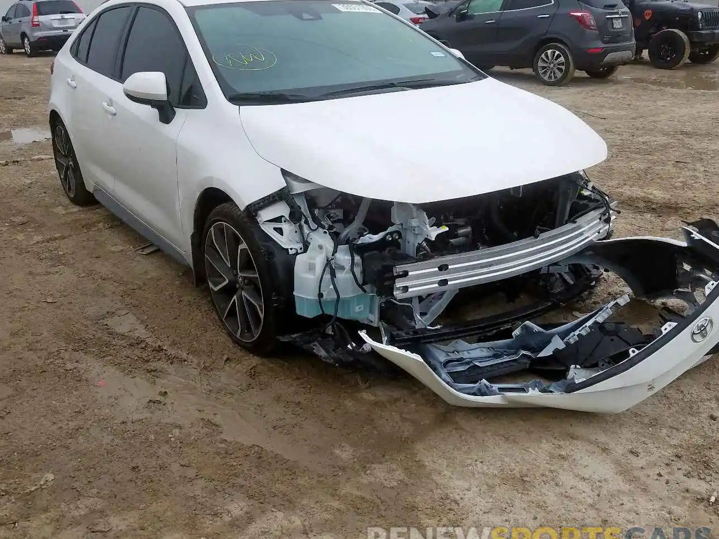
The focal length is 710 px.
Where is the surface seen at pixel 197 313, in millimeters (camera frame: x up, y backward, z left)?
(-252, -4098, 917)

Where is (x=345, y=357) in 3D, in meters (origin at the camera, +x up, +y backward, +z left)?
(-0.38, -3.10, 0.06)

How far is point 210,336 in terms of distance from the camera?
3834mm

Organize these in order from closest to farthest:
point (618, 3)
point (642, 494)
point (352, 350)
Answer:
point (642, 494) < point (352, 350) < point (618, 3)

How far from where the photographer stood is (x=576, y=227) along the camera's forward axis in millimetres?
3358

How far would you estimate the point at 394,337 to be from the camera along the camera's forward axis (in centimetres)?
299

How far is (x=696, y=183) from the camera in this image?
6273 mm

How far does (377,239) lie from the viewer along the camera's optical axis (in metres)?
2.96

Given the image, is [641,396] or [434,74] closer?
[641,396]

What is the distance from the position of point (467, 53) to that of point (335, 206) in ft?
34.6

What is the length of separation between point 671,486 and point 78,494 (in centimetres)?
219

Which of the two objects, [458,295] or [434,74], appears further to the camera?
[434,74]

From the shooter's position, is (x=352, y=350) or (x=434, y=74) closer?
(x=352, y=350)

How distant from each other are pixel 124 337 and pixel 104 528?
4.95 ft

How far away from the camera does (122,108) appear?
14.2 feet

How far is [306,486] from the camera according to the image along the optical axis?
270 centimetres

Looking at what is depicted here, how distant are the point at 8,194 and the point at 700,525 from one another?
240 inches

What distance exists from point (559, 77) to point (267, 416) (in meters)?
10.5

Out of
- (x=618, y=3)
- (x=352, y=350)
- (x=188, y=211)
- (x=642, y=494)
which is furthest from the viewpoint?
(x=618, y=3)

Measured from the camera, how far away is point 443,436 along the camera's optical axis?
116 inches

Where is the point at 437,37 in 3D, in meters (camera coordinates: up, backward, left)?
(4.41, -13.40, -1.49)

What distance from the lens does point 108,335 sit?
12.8 ft

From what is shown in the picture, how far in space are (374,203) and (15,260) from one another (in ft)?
9.94
